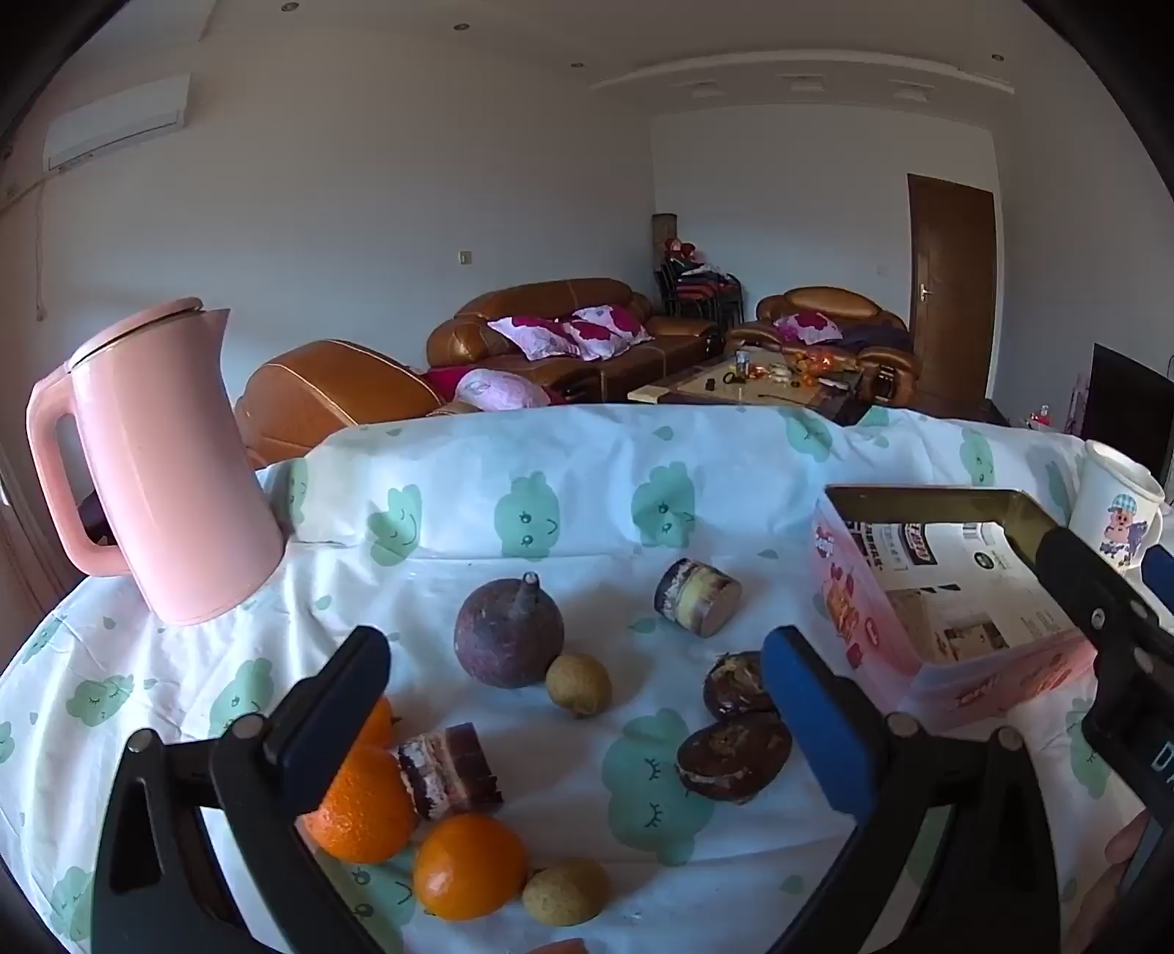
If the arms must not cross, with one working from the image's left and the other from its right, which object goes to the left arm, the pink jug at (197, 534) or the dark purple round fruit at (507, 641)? the pink jug
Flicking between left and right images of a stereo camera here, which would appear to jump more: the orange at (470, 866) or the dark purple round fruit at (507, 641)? the orange
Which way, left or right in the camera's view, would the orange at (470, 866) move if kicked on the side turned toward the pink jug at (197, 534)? right
